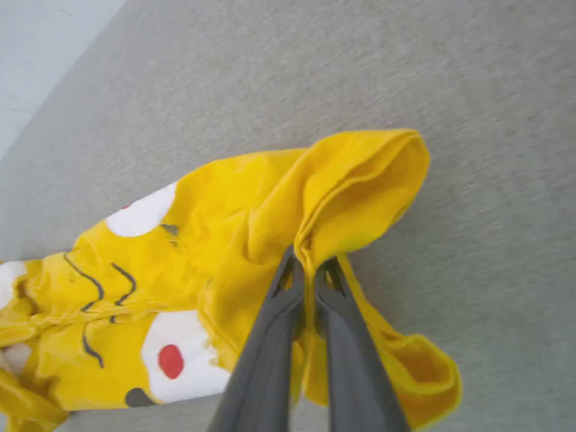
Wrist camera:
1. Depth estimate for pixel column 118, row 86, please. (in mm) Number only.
292
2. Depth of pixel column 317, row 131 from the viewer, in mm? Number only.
166
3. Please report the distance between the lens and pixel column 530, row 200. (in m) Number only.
0.113
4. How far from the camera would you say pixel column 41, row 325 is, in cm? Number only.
26.3
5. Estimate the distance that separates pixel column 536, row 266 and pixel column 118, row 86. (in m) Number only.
0.351
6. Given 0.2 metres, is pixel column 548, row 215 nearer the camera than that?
Yes
